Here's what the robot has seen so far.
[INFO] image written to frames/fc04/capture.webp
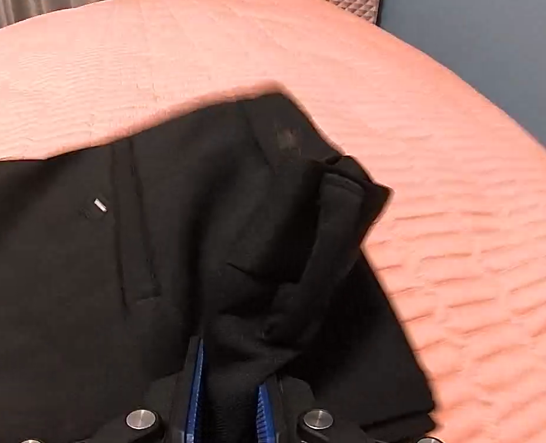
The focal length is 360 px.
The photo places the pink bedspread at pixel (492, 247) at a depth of 25.6 cm.
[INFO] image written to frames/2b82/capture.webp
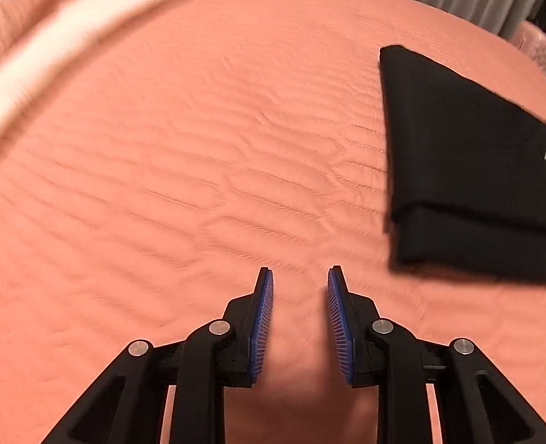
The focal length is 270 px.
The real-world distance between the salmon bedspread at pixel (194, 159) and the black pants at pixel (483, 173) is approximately 20.8 cm.
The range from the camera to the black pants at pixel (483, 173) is 15.9 cm.
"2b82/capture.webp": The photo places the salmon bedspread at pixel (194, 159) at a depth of 17.3 cm.
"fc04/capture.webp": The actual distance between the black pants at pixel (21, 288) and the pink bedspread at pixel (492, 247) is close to 32.7 cm.
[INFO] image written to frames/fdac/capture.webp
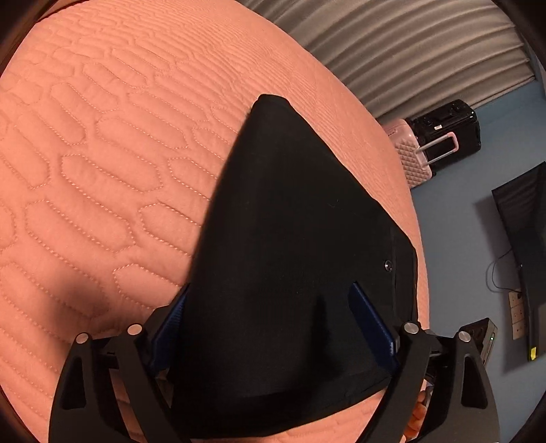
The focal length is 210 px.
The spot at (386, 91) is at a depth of 100.8 cm.
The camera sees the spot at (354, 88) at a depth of 106.7 cm.
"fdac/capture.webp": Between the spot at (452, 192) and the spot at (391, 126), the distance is 57.3 cm.
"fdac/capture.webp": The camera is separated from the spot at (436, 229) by 101.7 cm.
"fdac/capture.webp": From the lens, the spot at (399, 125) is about 101.6 cm away.
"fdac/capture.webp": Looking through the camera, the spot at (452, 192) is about 98.6 cm away.
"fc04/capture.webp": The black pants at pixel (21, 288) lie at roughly 17.2 cm from the camera.
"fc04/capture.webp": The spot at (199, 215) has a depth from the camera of 18.9 cm.
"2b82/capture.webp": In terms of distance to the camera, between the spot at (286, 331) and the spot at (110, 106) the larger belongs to the spot at (110, 106).
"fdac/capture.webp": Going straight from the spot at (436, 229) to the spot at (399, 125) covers 66.4 cm.
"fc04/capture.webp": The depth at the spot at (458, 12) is 98.4 cm.
